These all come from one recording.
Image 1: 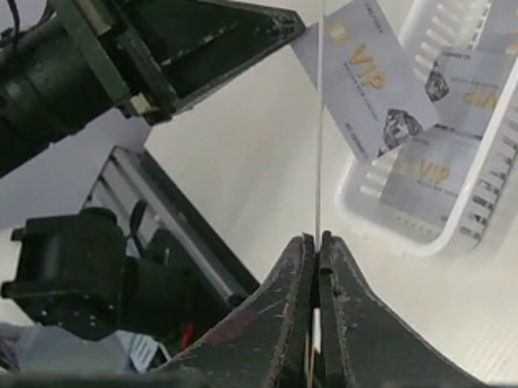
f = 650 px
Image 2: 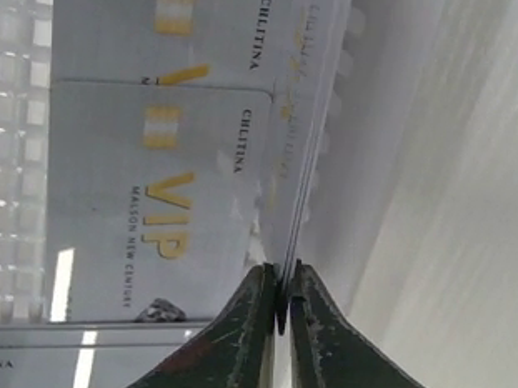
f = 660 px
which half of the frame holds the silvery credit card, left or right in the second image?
Left.
